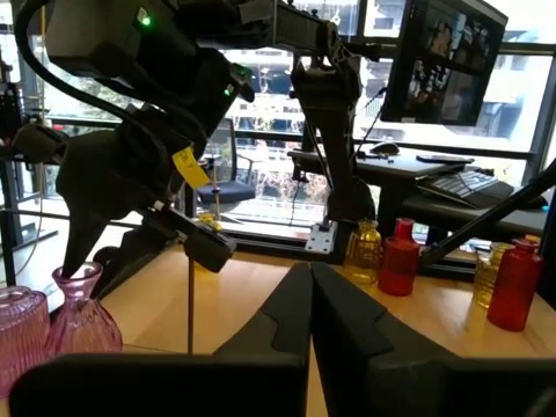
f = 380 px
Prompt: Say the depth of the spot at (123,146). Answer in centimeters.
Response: 27.5 centimeters.

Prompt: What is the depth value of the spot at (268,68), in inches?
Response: 123.0 inches.

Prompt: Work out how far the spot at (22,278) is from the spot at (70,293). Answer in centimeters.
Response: 244.7 centimeters.

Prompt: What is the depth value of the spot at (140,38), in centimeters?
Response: 22.0 centimeters.

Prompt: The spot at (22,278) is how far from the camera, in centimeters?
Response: 227.1 centimeters.

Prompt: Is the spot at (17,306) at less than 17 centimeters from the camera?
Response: No.

